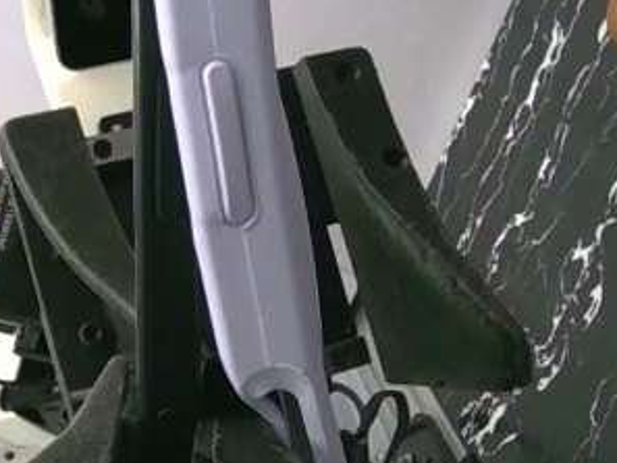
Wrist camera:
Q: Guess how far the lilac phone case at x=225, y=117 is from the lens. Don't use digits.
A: ten centimetres
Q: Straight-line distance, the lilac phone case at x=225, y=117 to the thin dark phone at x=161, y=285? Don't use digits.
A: two centimetres
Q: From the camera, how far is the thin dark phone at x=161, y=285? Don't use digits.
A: eleven centimetres
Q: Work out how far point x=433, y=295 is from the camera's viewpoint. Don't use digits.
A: twenty-two centimetres
